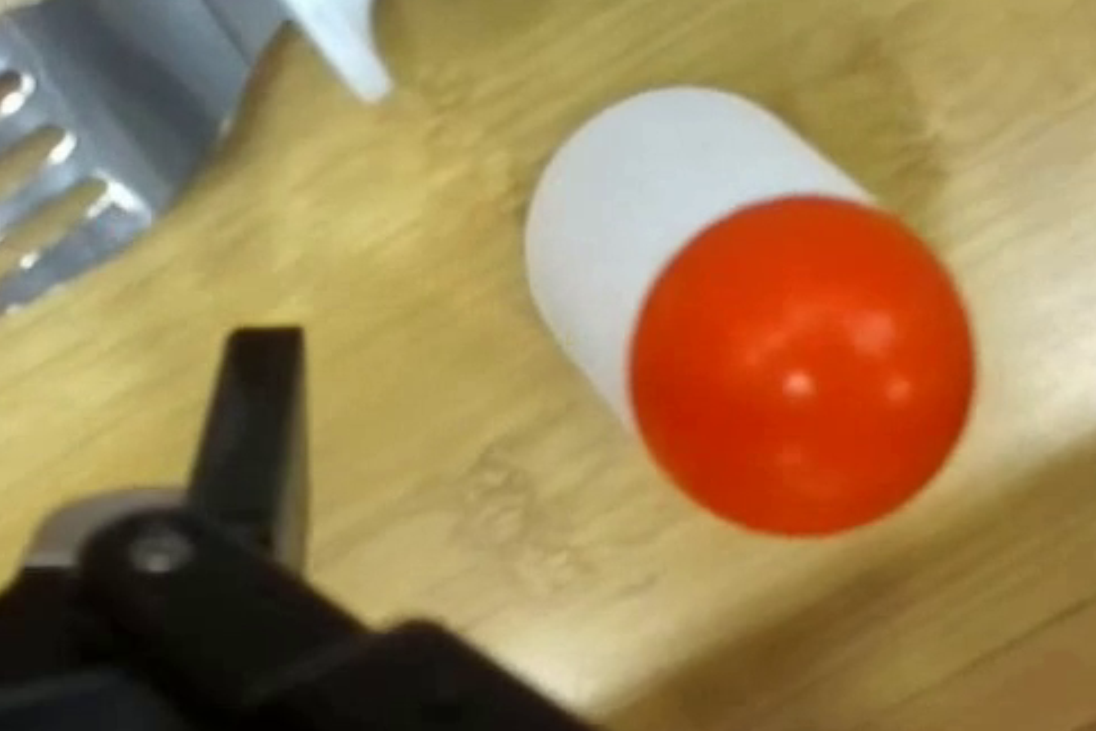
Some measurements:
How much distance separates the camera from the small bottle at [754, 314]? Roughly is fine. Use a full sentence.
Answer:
The small bottle at [754, 314] lies at roughly 13 centimeters from the camera.
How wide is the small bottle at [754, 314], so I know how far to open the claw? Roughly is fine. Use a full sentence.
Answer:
Side to side, the width of the small bottle at [754, 314] is about 3 centimeters.
